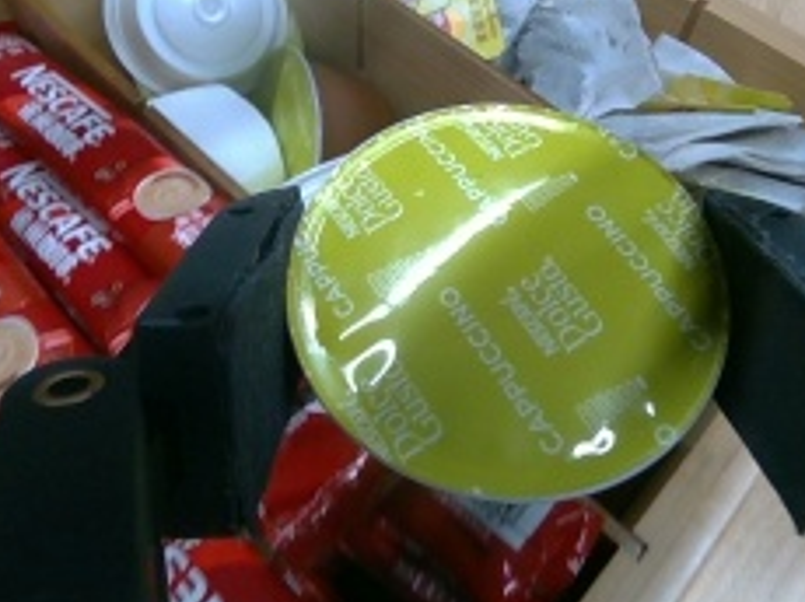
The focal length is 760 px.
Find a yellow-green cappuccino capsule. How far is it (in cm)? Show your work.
Position in the image: (502, 299)
Endpoints: (288, 302), (726, 302)
Apparent size = 726 - 288 = 438 px
True size ≈ 4.7 cm
Depth = focal length · true size / apparent size = 760 · 4.7 / 438 = 8.2 cm
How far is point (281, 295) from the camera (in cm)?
8.4
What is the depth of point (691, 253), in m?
0.08
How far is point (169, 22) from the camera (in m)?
0.20
